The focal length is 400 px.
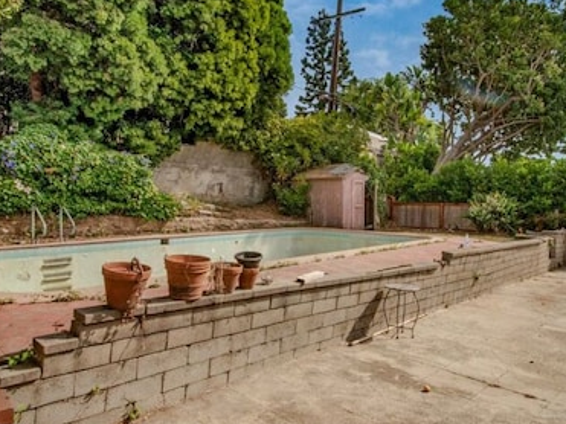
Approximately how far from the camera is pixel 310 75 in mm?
29286

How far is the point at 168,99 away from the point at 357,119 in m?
9.60

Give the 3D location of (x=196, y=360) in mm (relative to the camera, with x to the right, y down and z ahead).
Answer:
(-691, 1186, 3357)

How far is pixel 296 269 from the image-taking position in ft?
20.4

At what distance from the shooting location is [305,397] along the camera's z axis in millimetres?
3426

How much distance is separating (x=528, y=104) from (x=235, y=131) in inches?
537

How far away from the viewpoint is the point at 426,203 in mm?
14421

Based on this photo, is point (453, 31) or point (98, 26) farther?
point (453, 31)

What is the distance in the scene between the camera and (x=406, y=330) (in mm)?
5429

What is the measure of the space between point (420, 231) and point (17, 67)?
42.3 feet

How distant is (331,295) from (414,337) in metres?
1.39

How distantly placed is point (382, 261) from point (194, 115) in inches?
342

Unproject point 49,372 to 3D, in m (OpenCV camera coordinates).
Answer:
(-1.41, 0.97, 2.57)

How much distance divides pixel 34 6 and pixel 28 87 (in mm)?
2597

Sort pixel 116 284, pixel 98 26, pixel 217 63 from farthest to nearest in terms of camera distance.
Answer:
pixel 217 63, pixel 98 26, pixel 116 284

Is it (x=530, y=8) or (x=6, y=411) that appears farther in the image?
(x=530, y=8)

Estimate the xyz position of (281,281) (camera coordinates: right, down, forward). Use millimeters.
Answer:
(-6, 719, 4309)

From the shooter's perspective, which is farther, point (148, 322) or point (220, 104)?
point (220, 104)

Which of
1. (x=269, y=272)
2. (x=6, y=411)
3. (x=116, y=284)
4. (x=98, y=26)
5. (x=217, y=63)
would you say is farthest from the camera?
(x=217, y=63)

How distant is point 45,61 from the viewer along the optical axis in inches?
403

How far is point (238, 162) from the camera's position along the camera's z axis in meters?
15.3

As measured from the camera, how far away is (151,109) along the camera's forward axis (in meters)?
12.7

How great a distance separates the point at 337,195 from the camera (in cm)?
1420
